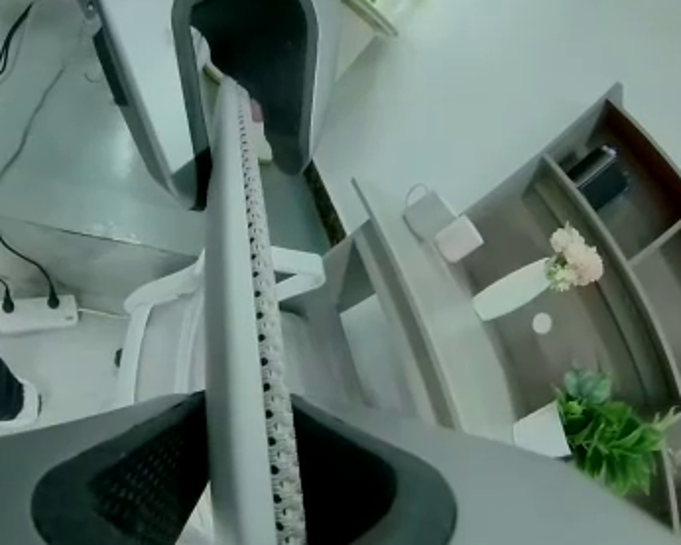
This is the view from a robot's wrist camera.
Query: Report the depth value at the point at (30, 274).
Result: 49.5cm
Query: If I'm looking through this camera, how far away is the point at (347, 50)?
Result: 92.5cm
Query: how far between the point at (93, 278) and the point at (254, 50)
Result: 80.3cm
Query: Need to know how much deeper the point at (254, 50) is than the point at (162, 36).
Result: 5.7cm
Query: Is the point at (455, 115) in excess of 200cm from the lens?
Result: nope
Query: From this vantage point, how far off is the point at (93, 278)?
Result: 61.6cm
Query: Where along the depth axis is the point at (355, 197), counting from the camera?
Result: 119.8cm
